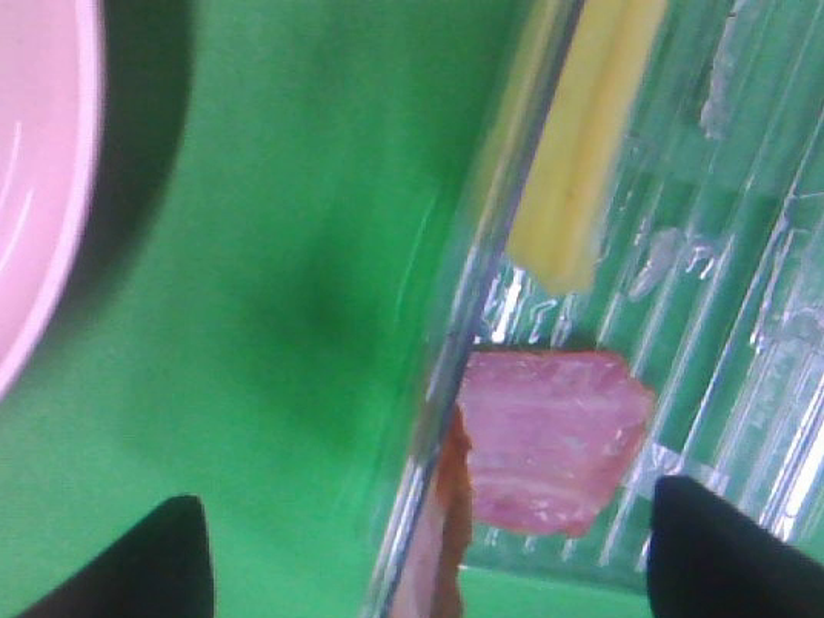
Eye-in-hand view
**Determine, in the wrist camera frame, whether the TCP must shift up or down to point straight at the plate at [13, 68].**
Up

**In this picture, how far from the camera is the plate at [13, 68]? Give it in inches.**
5.6 in

**Could you tell me how far to the left or right the plate at [13, 68] is from the fingers? Give it in inches.**
2.9 in left

